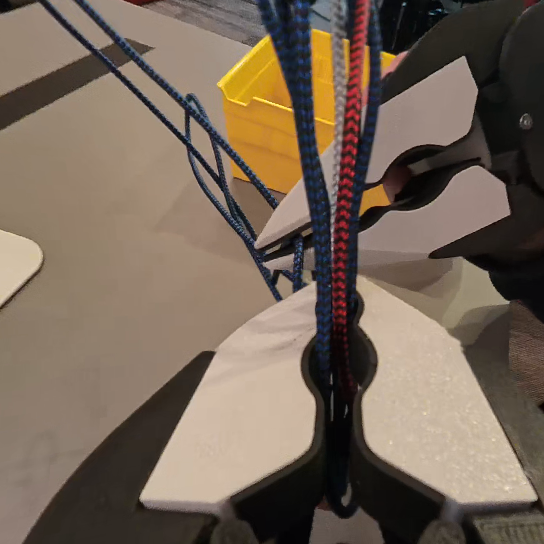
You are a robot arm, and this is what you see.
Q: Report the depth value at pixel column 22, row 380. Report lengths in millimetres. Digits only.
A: 308
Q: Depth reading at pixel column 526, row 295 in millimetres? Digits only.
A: 287
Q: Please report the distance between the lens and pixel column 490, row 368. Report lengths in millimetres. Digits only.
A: 80
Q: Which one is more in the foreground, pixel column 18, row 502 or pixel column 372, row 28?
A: pixel column 372, row 28
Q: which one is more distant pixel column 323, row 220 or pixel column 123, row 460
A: pixel column 323, row 220
